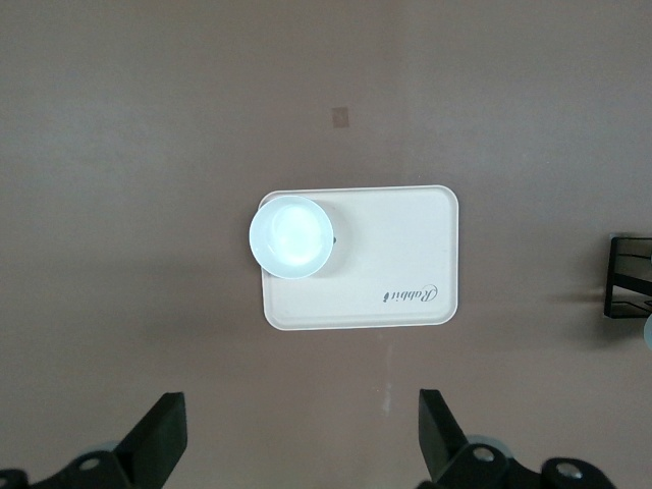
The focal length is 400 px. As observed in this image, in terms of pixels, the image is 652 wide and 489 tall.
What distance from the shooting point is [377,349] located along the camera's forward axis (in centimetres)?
64.0

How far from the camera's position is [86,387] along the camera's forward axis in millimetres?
645

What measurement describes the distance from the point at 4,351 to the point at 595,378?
969mm

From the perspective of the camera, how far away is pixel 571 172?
1.979 ft

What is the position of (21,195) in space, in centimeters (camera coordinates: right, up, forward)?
(-47.2, 8.3, 60.1)

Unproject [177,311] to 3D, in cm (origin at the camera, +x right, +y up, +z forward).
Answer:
(-24.2, -9.9, 62.8)

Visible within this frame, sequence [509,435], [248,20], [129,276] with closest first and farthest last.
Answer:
[248,20] < [129,276] < [509,435]

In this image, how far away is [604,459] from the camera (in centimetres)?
66.9

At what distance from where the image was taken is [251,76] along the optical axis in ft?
1.90

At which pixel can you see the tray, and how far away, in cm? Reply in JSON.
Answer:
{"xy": [408, 255], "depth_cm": 61.8}

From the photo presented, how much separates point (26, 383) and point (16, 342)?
0.07 meters

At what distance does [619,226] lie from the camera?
2.017 feet

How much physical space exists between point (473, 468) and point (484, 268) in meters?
0.56

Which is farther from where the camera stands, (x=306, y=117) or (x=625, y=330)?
(x=625, y=330)

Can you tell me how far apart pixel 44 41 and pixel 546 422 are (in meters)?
0.99

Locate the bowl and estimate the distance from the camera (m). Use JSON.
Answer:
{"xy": [290, 236], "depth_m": 0.593}

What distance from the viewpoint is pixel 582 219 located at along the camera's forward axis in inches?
24.14

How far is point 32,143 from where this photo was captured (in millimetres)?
591

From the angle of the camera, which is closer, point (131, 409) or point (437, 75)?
point (437, 75)
